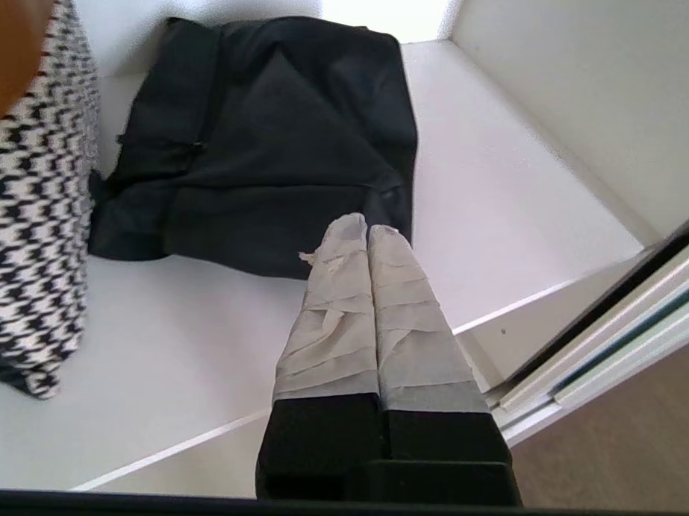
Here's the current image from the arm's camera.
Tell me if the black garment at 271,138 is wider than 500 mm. No.
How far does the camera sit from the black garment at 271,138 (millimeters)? 483
